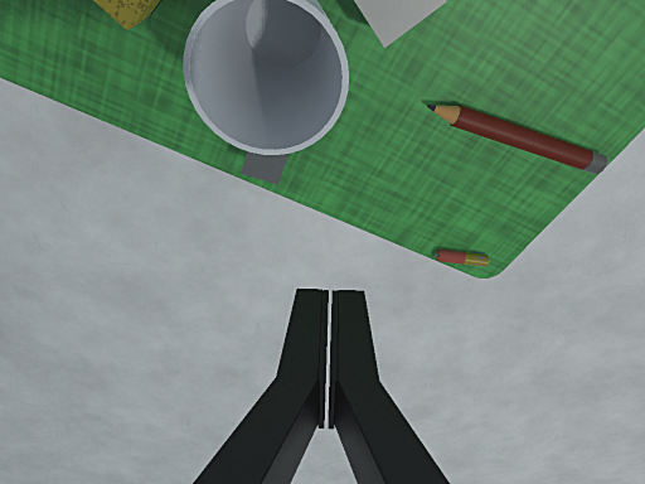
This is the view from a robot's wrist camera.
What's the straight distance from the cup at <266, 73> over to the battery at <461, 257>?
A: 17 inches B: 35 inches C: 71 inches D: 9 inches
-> D: 9 inches
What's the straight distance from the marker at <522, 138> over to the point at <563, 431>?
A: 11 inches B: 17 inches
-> B: 17 inches
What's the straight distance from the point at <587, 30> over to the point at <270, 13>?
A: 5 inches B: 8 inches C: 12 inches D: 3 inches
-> B: 8 inches
